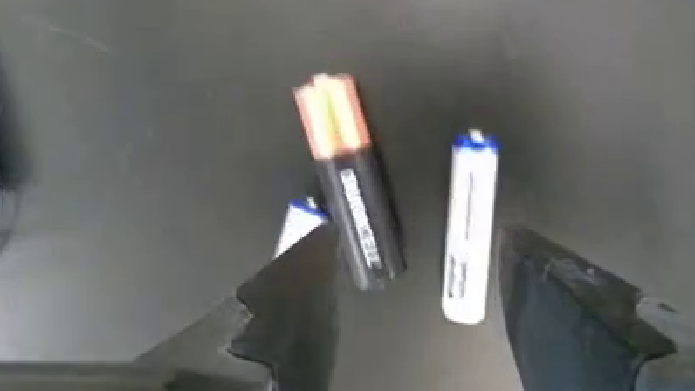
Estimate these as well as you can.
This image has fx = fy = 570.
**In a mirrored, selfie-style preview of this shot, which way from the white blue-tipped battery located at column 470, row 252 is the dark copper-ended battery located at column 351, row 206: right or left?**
Right.

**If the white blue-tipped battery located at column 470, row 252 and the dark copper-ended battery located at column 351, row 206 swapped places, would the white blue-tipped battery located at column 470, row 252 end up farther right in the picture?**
No.

